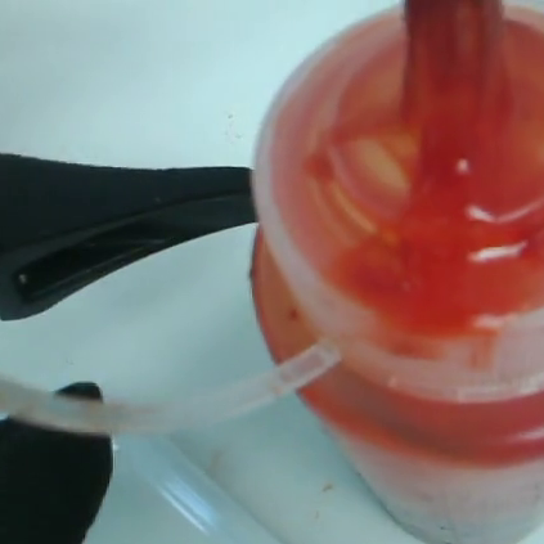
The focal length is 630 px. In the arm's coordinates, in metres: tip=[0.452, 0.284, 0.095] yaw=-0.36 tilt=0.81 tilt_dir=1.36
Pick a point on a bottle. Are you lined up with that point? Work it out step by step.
Bottle: pixel (485, 386)
Spot straight below the gripper: (365, 461)
Offset right in the image: about 0.020 m
Offset up in the image: about 0.003 m
Image right, in the arm's axes = (cos(yaw), sin(yaw)) = (cos(-0.36), sin(-0.36)) = (0.936, -0.352)
Image up, in the arm's axes = (-sin(yaw), cos(yaw)) = (0.352, 0.936)
Move = offset right * image right + offset up * image up = 0.020 * (0.936, -0.352) + 0.003 * (0.352, 0.936) = (0.020, -0.004) m
New position = tip + move = (0.452, 0.284) + (0.020, -0.004) = (0.472, 0.280) m
Length of the move = sqrt(0.020^2 + (-0.004)^2) = 0.02040 m
Lined up (within 0.02 m)? 0.02040 >= 0.02, so no
